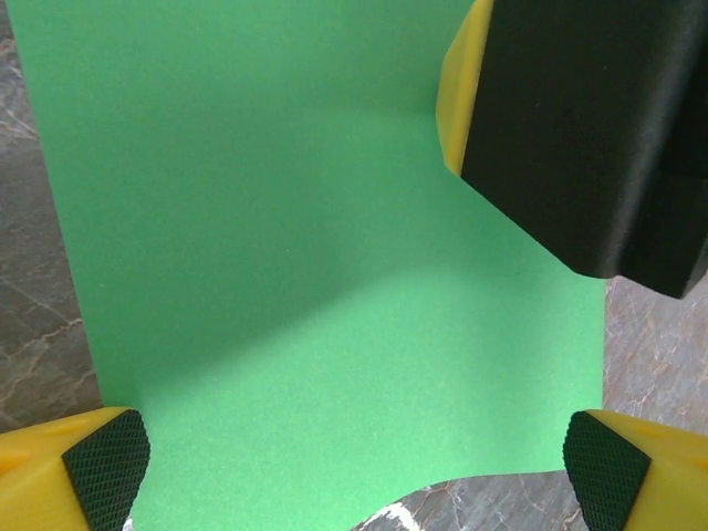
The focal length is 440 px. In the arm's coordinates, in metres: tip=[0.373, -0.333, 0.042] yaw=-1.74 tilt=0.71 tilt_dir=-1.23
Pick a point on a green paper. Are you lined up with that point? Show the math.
Green paper: at (333, 334)
Where the gripper would land if it went straight down: (295, 389)
Offset right in the picture ≈ 0.012 m
Offset up in the picture ≈ 0.012 m
Picture right, in the arm's axes = (cos(yaw), sin(yaw)) = (cos(-1.74), sin(-1.74)) = (-0.168, -0.986)
Picture up, in the arm's axes = (-sin(yaw), cos(yaw)) = (0.986, -0.168)
Move = offset right × picture right + offset up × picture up = 0.012 × (-0.168, -0.986) + 0.012 × (0.986, -0.168) = (0.010, -0.014) m
New position = tip + move = (0.373, -0.333) + (0.010, -0.014) = (0.383, -0.347) m
Length of the move = √(0.010² + (-0.014)²) = 0.017 m
Lined up (within 0.02 m)? 0.017 < 0.02, so yes
